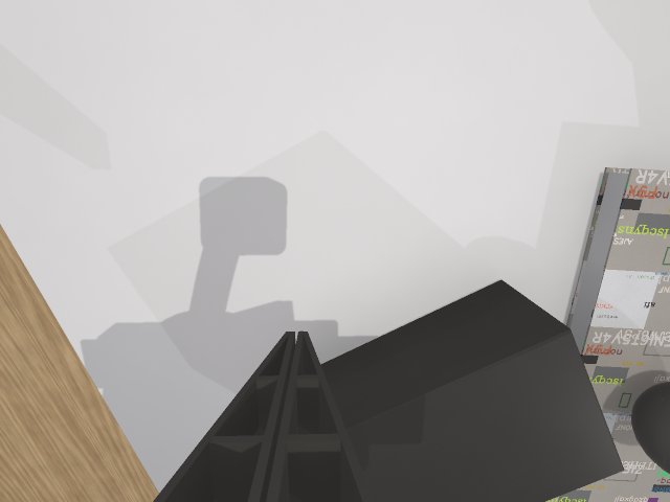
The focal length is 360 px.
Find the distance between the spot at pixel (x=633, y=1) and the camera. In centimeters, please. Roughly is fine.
Roughly 14 centimeters.
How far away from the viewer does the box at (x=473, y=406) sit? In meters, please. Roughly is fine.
The box at (x=473, y=406) sits about 0.12 meters away.
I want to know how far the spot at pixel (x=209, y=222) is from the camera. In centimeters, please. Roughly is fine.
I'd estimate 16 centimeters.
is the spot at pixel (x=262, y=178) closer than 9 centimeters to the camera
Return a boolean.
False
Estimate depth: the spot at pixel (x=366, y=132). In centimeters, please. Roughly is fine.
About 15 centimeters from the camera.
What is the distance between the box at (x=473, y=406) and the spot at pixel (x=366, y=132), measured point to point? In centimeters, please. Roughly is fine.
My estimate is 11 centimeters.
